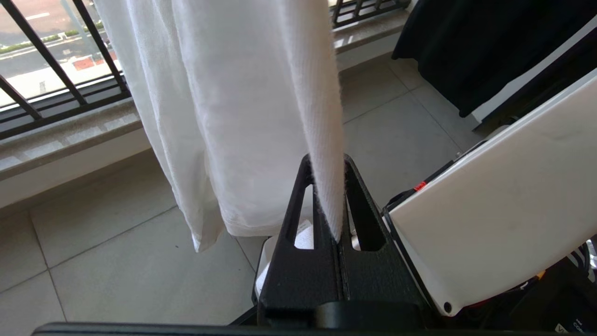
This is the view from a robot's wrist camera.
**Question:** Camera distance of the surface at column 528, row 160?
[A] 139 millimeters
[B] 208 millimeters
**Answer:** B

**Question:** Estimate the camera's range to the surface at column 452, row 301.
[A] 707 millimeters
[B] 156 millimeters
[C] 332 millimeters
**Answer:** C

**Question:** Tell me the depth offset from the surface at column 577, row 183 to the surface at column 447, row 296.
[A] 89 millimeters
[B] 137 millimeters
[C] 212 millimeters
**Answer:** B

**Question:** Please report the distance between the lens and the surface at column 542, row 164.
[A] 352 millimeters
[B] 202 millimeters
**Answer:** B

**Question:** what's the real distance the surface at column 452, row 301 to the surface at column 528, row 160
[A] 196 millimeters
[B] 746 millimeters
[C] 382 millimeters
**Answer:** A

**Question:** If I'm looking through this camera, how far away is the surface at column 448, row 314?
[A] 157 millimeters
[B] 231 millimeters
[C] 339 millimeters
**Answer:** C

